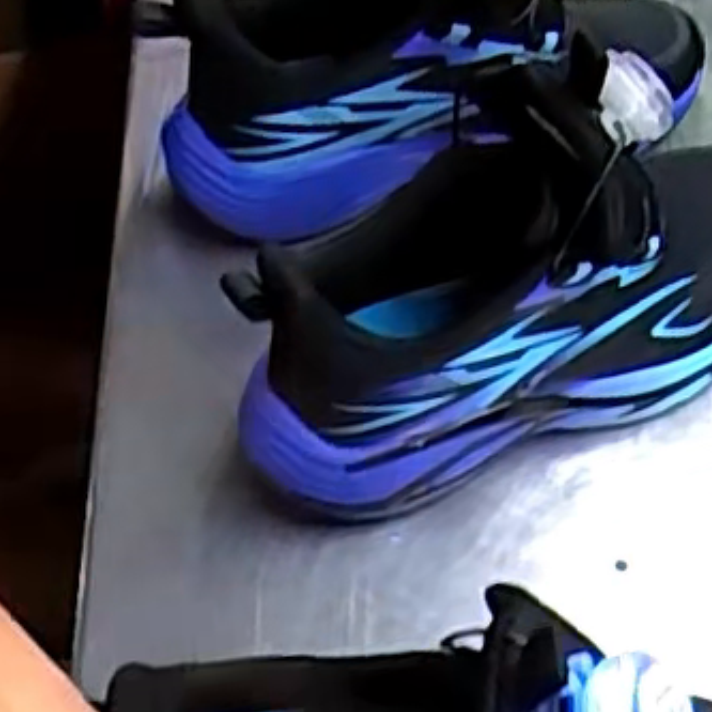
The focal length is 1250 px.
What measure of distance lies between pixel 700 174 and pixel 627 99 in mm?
107

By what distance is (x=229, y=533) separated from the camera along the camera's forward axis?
45.0cm

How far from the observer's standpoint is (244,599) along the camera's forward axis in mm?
437

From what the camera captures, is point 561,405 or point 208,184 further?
point 208,184

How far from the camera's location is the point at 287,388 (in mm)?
403

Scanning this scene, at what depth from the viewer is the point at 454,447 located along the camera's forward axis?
42.9 cm

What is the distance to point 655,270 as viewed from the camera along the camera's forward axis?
438 mm

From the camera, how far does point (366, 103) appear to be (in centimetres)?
47.5

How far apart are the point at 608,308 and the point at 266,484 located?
13.6 centimetres

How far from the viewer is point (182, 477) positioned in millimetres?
460

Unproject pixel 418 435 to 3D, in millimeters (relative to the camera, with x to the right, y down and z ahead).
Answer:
(21, 27, 419)

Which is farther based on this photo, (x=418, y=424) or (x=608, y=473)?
(x=608, y=473)

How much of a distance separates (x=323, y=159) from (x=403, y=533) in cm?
15.1

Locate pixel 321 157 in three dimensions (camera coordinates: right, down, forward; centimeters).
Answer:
(-1.3, -7.7, 49.0)

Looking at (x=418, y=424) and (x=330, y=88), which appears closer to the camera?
(x=418, y=424)

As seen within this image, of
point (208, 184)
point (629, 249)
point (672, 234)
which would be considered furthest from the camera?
point (208, 184)

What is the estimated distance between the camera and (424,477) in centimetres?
43.3

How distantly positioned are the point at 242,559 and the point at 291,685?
111mm

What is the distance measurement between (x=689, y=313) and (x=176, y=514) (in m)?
0.20

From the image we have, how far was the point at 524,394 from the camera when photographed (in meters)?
0.43

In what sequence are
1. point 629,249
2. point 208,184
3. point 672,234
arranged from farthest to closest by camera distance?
point 208,184 > point 672,234 > point 629,249

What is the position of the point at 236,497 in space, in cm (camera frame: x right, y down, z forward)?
(-4.3, 5.1, 45.6)

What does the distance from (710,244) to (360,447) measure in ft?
0.50
